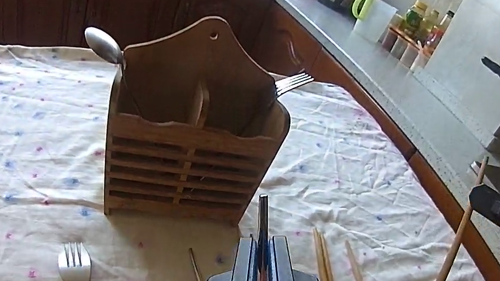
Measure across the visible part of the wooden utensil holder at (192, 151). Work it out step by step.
Actual size ≈ 14.9 cm
Opposite edges: (106, 131), (288, 115)
Apparent size = √((288 - 106)² + (131 - 115)²) = 183 px
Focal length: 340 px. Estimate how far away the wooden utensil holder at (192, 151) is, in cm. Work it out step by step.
Distance from the camera = focal length × actual size / apparent size = 340 × 14.9 / 183 = 27.7 cm
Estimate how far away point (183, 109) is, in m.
0.305
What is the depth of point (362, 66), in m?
0.818
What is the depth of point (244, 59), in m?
0.294
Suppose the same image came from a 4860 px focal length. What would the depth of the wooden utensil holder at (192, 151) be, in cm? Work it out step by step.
Distance from the camera = focal length × actual size / apparent size = 4860 × 14.9 / 183 = 395.7 cm
